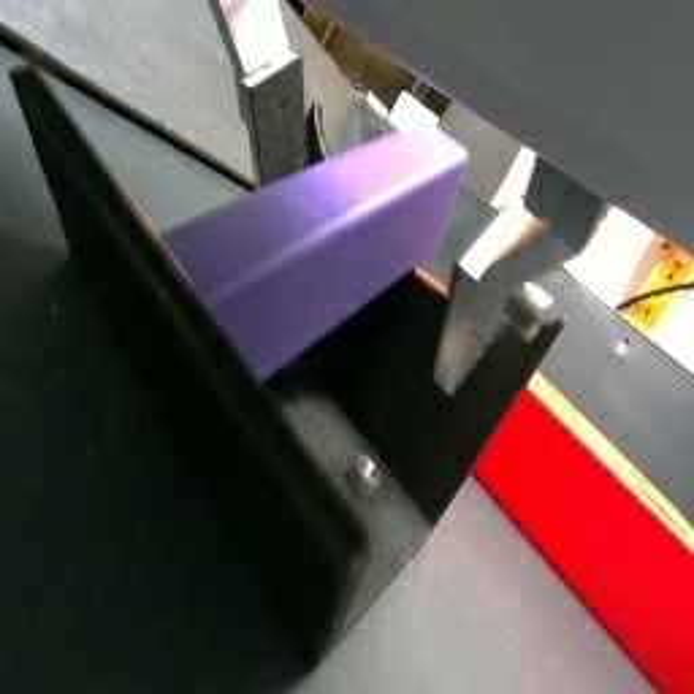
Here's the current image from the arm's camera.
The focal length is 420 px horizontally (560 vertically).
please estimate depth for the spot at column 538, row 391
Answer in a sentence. From the lens, the spot at column 538, row 391 is about 236 mm away.
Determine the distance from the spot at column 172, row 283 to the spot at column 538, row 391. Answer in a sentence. The straight-line distance between the spot at column 172, row 283 and the spot at column 538, row 391 is 216 mm.
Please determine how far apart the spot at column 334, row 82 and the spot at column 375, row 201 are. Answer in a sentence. The spot at column 334, row 82 and the spot at column 375, row 201 sit about 542 mm from each other.
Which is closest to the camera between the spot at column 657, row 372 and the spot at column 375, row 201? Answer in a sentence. Of the spot at column 375, row 201 and the spot at column 657, row 372, the one nearer the lens is the spot at column 375, row 201.
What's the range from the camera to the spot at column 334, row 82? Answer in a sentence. The distance between the camera and the spot at column 334, row 82 comes out to 595 mm.
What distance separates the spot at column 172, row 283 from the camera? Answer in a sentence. The range from the camera to the spot at column 172, row 283 is 74 mm.
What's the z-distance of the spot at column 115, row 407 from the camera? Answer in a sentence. From where the picture was taken, the spot at column 115, row 407 is about 103 mm away.
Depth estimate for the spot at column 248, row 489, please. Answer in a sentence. The camera sees the spot at column 248, row 489 at a depth of 73 mm.
